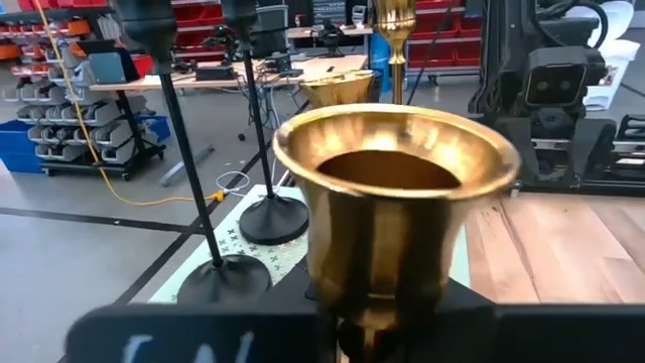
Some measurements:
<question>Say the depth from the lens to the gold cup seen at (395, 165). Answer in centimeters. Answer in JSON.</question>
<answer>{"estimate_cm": 9.0}</answer>
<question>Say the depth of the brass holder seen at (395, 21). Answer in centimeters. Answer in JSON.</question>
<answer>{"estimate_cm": 19.6}</answer>
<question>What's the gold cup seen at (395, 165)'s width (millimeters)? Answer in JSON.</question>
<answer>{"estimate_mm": 42}</answer>
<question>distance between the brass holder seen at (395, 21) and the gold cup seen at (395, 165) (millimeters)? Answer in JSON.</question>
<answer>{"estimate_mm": 143}</answer>
